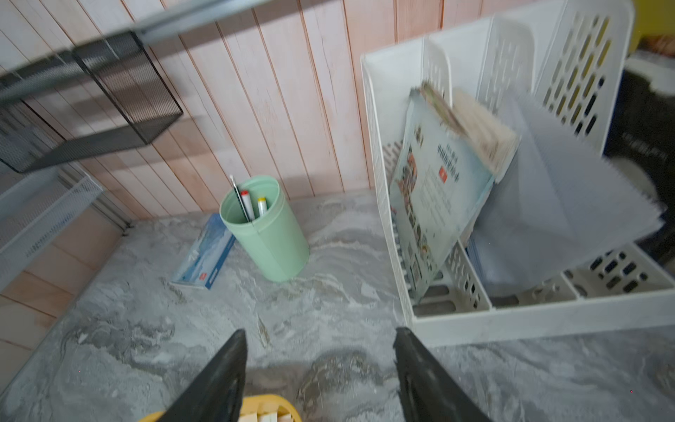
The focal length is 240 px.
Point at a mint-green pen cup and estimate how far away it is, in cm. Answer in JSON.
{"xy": [270, 238], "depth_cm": 37.6}
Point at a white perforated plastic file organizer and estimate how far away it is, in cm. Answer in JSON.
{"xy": [568, 78], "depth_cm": 29.1}
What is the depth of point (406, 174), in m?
0.375
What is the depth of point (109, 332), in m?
0.500
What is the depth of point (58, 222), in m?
0.559
